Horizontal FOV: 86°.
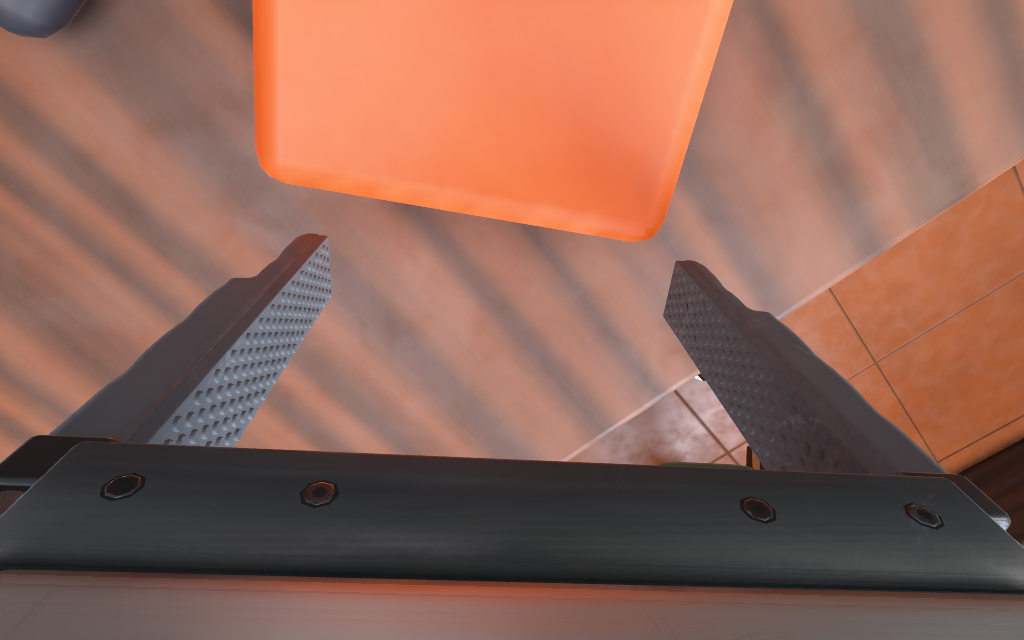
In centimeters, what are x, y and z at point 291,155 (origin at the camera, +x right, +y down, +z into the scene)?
(-6.4, -4.8, 15.8)

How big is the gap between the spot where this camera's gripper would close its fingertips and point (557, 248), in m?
0.058

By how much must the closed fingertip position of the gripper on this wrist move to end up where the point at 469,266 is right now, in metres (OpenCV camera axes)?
(-0.017, -0.009, 0.052)

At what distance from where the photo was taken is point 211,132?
229 millimetres

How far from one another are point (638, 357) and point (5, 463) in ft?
0.815

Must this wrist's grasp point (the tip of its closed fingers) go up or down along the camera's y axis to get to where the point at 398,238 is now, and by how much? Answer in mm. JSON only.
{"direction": "up", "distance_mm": 22}

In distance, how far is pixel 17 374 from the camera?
276 mm

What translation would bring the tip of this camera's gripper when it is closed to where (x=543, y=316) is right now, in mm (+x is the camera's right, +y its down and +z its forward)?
(19, 14, 65)

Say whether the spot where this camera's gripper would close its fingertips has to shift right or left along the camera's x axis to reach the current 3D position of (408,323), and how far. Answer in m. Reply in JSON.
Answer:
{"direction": "left", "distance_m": 0.048}

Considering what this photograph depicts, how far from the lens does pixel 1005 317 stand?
117.7cm

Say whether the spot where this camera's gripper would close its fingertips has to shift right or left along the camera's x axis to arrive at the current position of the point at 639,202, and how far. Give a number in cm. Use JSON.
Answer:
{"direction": "right", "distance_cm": 4.2}

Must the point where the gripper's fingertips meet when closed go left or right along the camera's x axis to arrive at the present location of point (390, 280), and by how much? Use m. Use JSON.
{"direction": "left", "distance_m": 0.055}

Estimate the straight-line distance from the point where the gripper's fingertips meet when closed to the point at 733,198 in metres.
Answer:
0.120

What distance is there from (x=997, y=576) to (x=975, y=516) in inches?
0.45

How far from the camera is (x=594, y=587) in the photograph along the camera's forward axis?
61 millimetres

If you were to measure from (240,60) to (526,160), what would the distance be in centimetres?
13.8

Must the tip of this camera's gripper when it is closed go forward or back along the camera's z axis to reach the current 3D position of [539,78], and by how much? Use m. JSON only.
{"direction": "back", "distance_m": 0.056}

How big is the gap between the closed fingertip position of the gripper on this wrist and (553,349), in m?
0.084

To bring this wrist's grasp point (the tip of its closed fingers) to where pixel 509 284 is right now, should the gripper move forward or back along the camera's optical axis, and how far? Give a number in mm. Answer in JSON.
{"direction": "forward", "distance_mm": 57}

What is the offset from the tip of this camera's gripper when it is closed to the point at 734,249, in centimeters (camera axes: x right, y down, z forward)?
(11.0, -1.8, 5.4)
